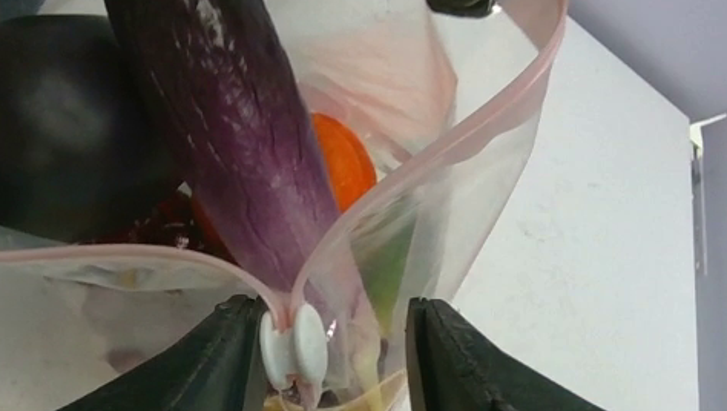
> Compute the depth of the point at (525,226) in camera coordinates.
597 millimetres or so.
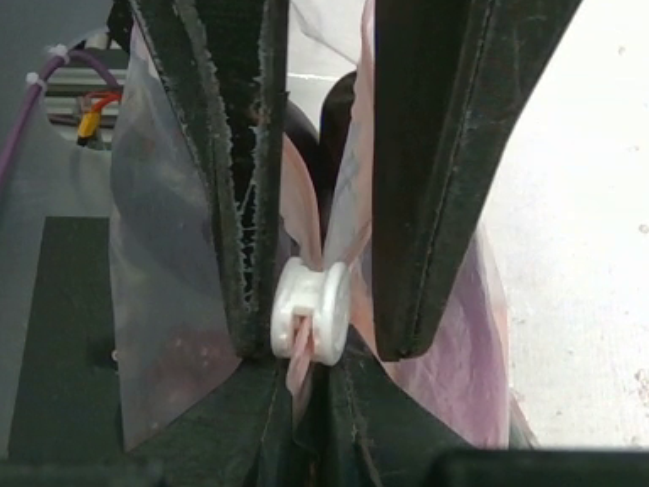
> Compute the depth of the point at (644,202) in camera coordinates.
470 millimetres or so.
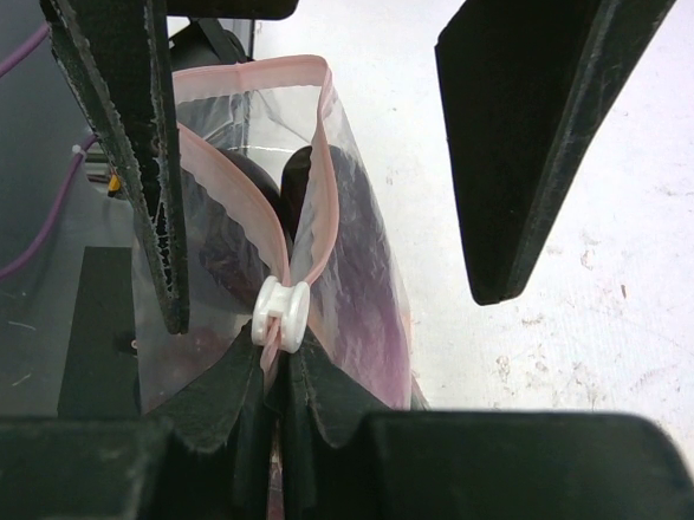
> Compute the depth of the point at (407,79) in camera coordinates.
556 millimetres or so.
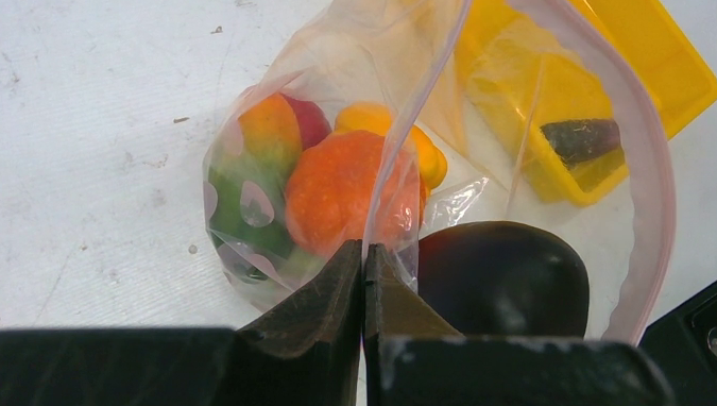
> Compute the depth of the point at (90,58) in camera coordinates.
386 millimetres or so.
